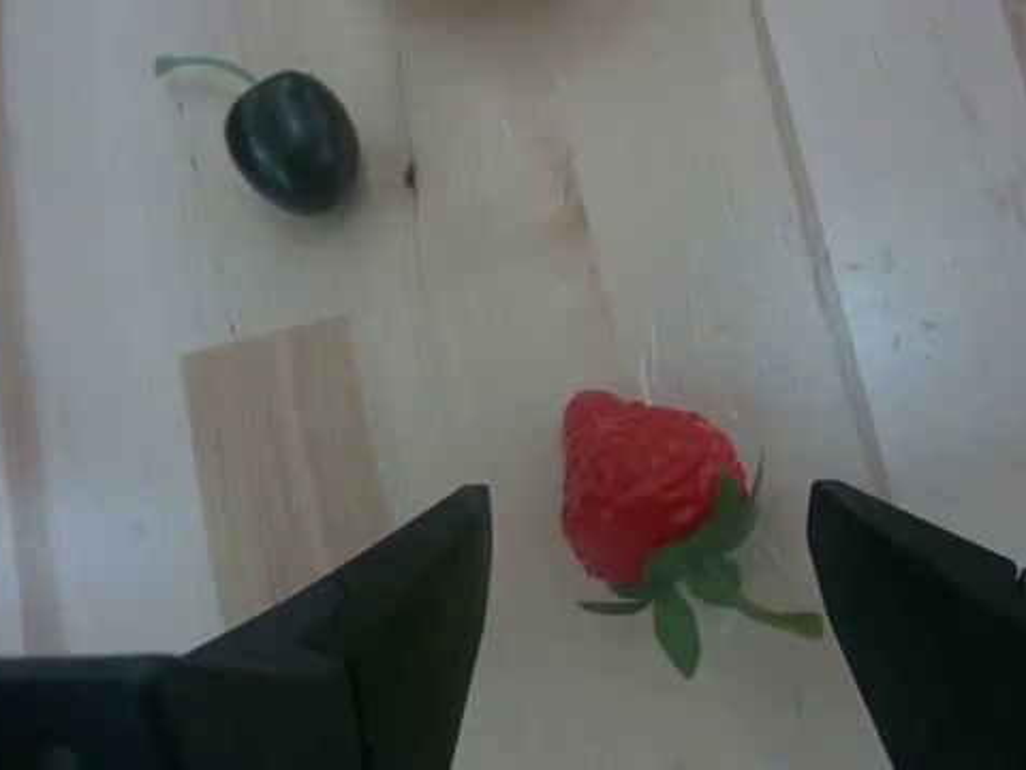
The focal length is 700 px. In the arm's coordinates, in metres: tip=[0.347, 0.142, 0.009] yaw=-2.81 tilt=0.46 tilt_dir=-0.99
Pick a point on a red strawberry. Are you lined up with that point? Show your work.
Red strawberry: pixel (638, 497)
Going straight down, the gripper lands at: (653, 508)
Offset right in the image ≈ -0.003 m
Offset up in the image ≈ 0.002 m
Image right, in the arm's axes = (cos(yaw), sin(yaw)) = (cos(-2.81), sin(-2.81)) = (-0.946, -0.326)
Image up, in the arm's axes = (-sin(yaw), cos(yaw)) = (0.326, -0.946)
Move = offset right × image right + offset up × image up = -0.003 × (-0.946, -0.326) + 0.002 × (0.326, -0.946) = (0.003, -0.001) m
New position = tip + move = (0.347, 0.142) + (0.003, -0.001) = (0.350, 0.141) m
Distance to move = √(0.003² + (-0.001)²) = 0.003 m
Lined up (within 0.02 m)? 0.003 < 0.02, so yes
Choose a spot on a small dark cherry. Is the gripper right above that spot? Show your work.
Small dark cherry: pixel (296, 142)
Going straight down, the gripper lands at: (653, 508)
Offset right in the image ≈ -0.065 m
Offset up in the image ≈ 0.065 m
Image right, in the arm's axes = (cos(yaw), sin(yaw)) = (cos(-2.81), sin(-2.81)) = (-0.946, -0.326)
Image up, in the arm's axes = (-sin(yaw), cos(yaw)) = (0.326, -0.946)
Move = offset right × image right + offset up × image up = -0.065 × (-0.946, -0.326) + 0.065 × (0.326, -0.946) = (0.083, -0.040) m
New position = tip + move = (0.347, 0.142) + (0.083, -0.040) = (0.430, 0.102) m
Distance to move = √(0.083² + (-0.040)²) = 0.092 m
Lined up (within 0.02 m)? 0.092 ≥ 0.02, so no
